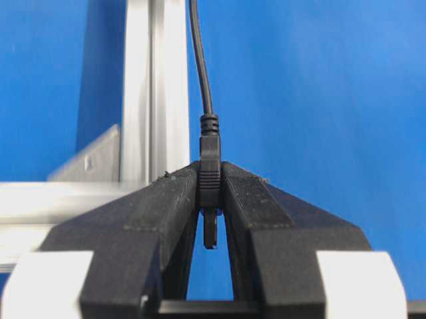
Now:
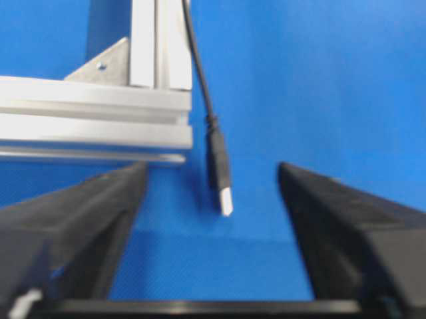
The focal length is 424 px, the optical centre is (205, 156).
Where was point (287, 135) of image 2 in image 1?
hidden
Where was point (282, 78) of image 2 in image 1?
[296, 145]
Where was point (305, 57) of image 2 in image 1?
[321, 118]
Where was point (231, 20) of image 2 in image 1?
[236, 82]
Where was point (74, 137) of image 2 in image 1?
hidden
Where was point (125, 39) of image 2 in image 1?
[115, 126]
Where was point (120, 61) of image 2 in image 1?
[110, 153]
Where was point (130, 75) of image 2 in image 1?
[121, 169]
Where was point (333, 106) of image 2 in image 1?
[354, 173]
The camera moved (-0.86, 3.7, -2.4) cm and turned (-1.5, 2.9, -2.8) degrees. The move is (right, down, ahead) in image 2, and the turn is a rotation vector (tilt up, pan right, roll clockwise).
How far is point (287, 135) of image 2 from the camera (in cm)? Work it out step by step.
In image 1: hidden, so can't triangulate
Depth by eye ≈ 23.9 cm
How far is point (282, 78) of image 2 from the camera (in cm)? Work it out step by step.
In image 1: (296, 145)
Lens distortion: small
Corrected for the turn = (296, 145) rotated by (1.5, -2.9, 2.8) degrees = (275, 138)
Disparity in y = 138 - 78 = 60 px
Pixels from centre = 138 - 156 = -18 px
Depth = (focal length * move down - pixels from centre * move ahead) / disparity = (424 * 3.7 - (-18) * (-2.4)) / 60 = (1568.8 - 43.2) / 60 = 1525.6 / 60 = 25.4 cm
